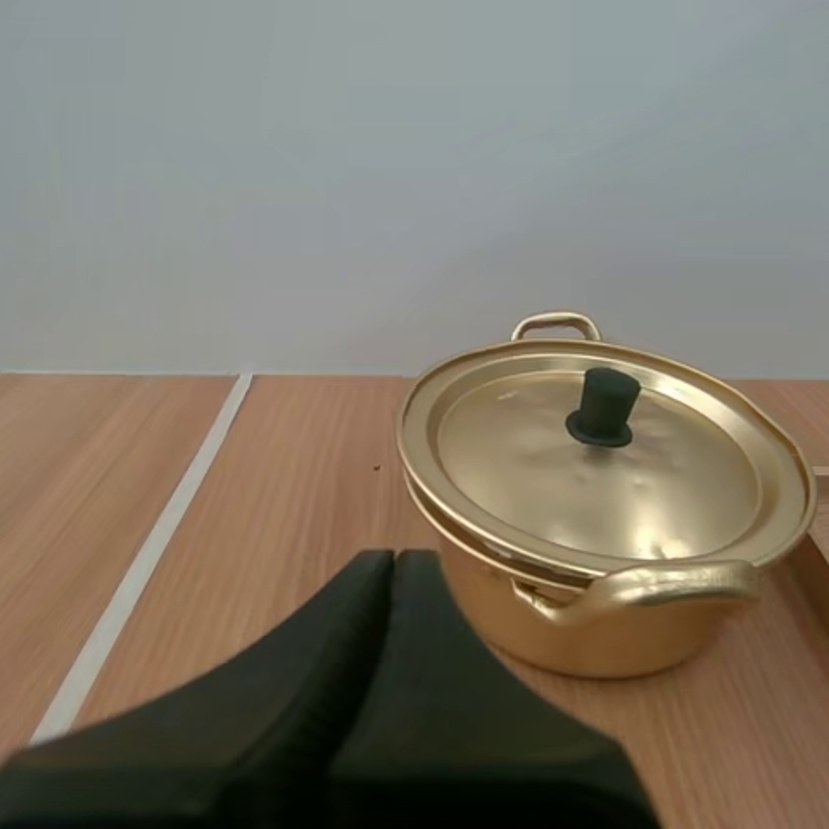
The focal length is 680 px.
**Question:** 0.0085 m wide hole, the round black lid knob @ [598, 423] pass or not
**Answer:** No

**Question:** Need the round black lid knob @ [598, 423]'s length. (Unit: meters)
**Answer:** Approx. 0.031 m

